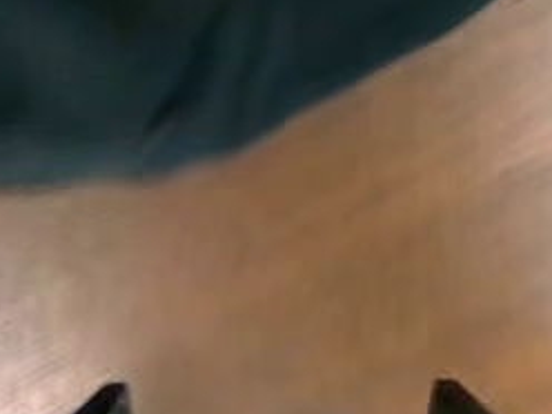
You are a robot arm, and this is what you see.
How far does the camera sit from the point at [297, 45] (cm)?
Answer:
17.1 cm
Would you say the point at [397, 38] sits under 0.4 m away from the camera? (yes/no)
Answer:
Yes
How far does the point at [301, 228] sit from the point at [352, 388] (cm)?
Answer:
5.9 cm
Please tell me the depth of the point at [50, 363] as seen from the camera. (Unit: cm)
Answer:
20.8 cm
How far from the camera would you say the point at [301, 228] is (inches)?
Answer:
7.7 in
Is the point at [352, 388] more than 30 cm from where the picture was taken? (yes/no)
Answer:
No
